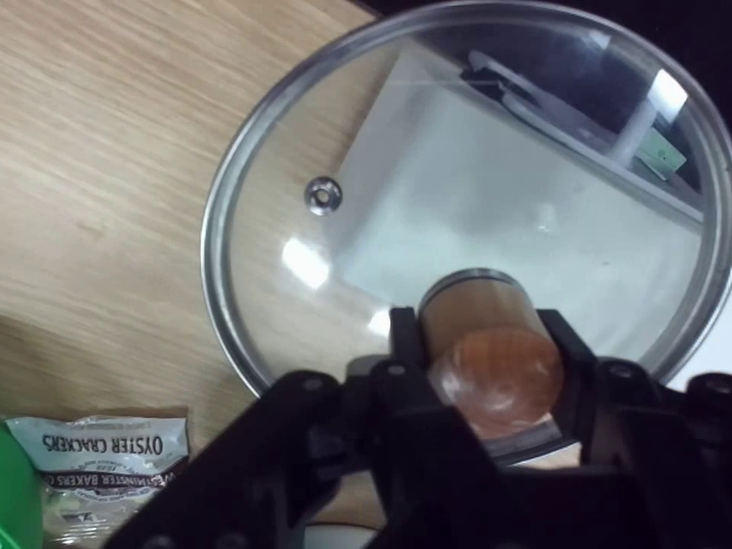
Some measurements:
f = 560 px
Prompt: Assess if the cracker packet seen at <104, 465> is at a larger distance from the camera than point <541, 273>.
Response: Yes

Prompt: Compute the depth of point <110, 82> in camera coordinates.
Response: 233 mm

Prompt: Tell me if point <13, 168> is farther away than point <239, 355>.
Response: Yes

